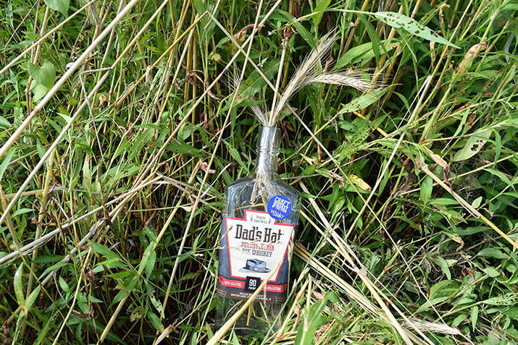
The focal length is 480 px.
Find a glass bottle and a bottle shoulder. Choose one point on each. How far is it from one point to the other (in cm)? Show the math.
Glass bottle: pixel (256, 241), depth ≈ 62.7 cm
Bottle shoulder: pixel (269, 183), depth ≈ 63.4 cm
Difference across the image ≈ 7.7 cm
Depth difference = 63.4 - 62.7 = 0.7 cm
Total distance = sqrt(difference across the image^2 + depth difference^2) = sqrt(7.7^2 + 0.7^2) = 7.7 cm
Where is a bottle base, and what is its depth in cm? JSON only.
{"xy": [250, 318], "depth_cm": 64.8}
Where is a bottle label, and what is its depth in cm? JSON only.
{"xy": [254, 257], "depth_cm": 63.1}
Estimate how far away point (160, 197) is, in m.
0.67
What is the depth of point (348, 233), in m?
0.65
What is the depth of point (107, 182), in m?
0.60
